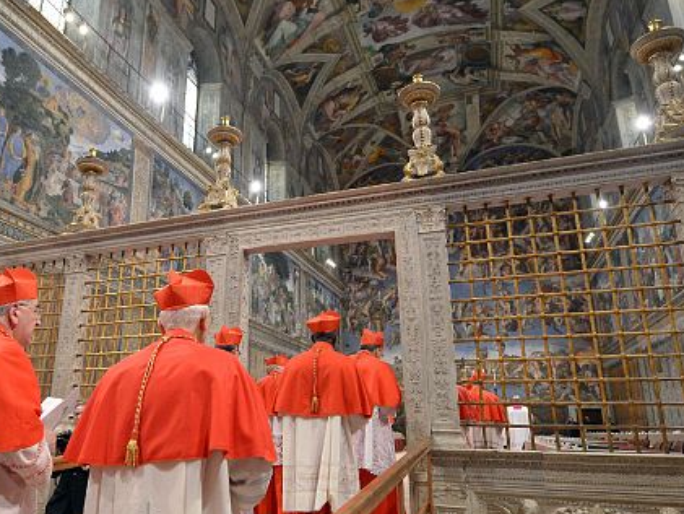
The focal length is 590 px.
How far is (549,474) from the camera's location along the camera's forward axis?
14.8ft

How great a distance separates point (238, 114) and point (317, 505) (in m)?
16.3

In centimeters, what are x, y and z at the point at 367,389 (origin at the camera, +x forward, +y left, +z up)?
(560, -20, -124)

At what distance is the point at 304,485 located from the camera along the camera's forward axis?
4.82 meters

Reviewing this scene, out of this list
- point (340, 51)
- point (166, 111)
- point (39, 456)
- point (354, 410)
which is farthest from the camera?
point (340, 51)

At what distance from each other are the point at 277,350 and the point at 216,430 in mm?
15987

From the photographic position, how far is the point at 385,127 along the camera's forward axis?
28319 millimetres

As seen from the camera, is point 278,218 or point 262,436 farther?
point 278,218

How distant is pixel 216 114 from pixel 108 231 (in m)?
12.7

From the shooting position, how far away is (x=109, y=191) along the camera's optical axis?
487 inches

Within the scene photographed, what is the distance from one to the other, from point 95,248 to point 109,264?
253 millimetres

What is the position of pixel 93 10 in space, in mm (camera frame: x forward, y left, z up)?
(12589, 5675, 5602)

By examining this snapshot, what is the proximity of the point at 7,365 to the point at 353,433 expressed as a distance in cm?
354

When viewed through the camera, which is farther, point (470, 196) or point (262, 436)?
point (470, 196)

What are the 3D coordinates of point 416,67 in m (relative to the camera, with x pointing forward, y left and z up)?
(25.33, -2.85, 7.83)

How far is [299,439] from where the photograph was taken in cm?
507

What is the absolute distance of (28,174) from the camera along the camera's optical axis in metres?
10.2

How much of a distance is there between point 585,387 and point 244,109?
49.7ft

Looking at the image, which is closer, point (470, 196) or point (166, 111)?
point (470, 196)

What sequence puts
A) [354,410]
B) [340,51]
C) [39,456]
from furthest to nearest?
[340,51] > [354,410] > [39,456]

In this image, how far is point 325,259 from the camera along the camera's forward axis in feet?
82.1

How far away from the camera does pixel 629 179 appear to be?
16.5 ft

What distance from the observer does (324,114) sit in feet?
86.1
